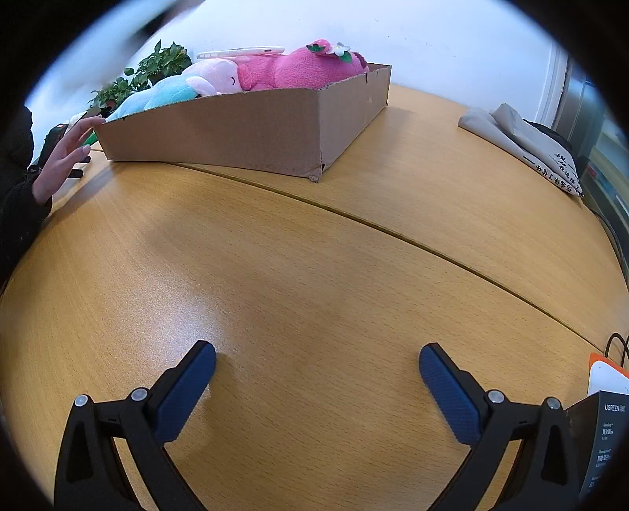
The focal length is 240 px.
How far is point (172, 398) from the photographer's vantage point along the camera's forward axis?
6.5 centimetres

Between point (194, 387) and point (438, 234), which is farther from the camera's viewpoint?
point (438, 234)

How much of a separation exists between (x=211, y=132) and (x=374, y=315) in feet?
0.656

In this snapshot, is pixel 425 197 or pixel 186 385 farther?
pixel 425 197

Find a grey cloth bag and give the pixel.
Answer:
(523, 145)

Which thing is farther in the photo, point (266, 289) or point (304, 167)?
point (304, 167)

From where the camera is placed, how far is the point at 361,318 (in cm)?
12.5

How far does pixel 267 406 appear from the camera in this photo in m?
0.098

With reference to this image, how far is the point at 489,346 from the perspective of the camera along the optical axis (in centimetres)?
11.1

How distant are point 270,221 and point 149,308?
10.4cm

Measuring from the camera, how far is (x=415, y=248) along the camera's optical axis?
155 millimetres

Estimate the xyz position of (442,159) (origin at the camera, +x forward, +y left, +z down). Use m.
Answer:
(0.243, -0.154, -0.138)

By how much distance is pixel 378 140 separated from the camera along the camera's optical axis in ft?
0.860

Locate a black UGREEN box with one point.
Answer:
(602,436)

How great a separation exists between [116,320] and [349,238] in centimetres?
17.1

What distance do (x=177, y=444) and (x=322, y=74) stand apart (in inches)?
14.28

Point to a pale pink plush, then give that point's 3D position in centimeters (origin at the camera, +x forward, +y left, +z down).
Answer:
[216, 77], at (21.8, 13.0, -25.4)

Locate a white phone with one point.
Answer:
(240, 52)

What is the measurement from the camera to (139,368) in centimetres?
10.3

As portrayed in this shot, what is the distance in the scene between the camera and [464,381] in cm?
7.0

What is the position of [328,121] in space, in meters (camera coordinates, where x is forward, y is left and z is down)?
(0.166, -0.010, -0.120)

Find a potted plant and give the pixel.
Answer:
(157, 67)
